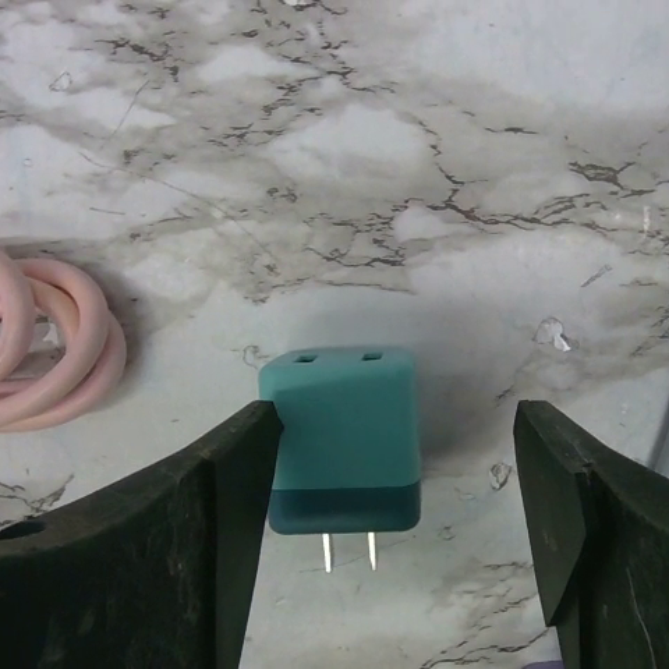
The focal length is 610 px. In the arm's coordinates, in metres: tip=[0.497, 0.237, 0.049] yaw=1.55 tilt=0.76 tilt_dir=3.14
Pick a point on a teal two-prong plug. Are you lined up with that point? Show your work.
Teal two-prong plug: pixel (344, 439)
Going straight down, the gripper lands at: (398, 409)
Gap right in the image ≈ -0.014 m
Gap up in the image ≈ -0.007 m
Image right, in the arm's axes = (cos(yaw), sin(yaw)) = (cos(1.55), sin(1.55)) = (0.021, 1.000)
Image up, in the arm's axes = (-sin(yaw), cos(yaw)) = (-1.000, 0.021)
Move = gap right × image right + gap up × image up = -0.014 × (0.021, 1.000) + (-0.007) × (-1.000, 0.021) = (0.007, -0.014) m
Goal = tip + move = (0.497, 0.237) + (0.007, -0.014) = (0.504, 0.223) m
Distance to move = √(0.007² + (-0.014)²) = 0.016 m
Lined up (within 0.02 m)? 0.016 < 0.02, so yes
